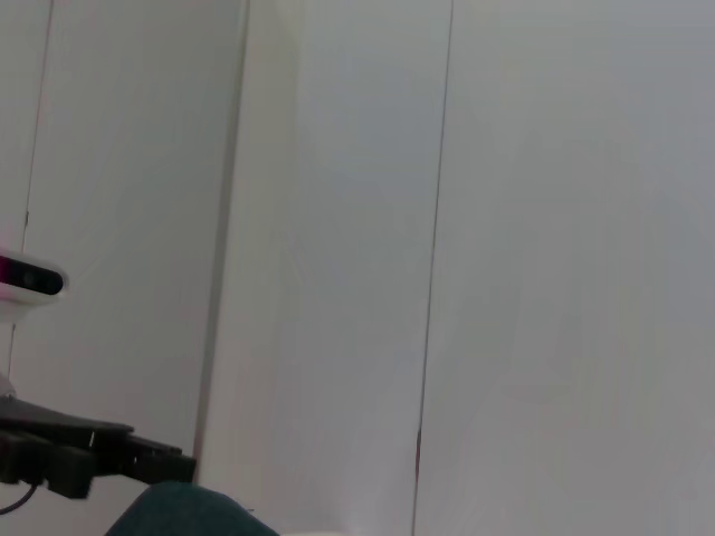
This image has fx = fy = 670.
Estimate how far from the lens pixel (x=5, y=181) is.
A) 1.24m
B) 0.65m
C) 2.39m
A)

Distance of pixel (x=5, y=181) relative to pixel (x=1, y=161)?
A) 0.04m
B) 0.05m
A)

For this image, determine the depth of pixel (x=1, y=161).
A) 1.24m
B) 1.75m
A)

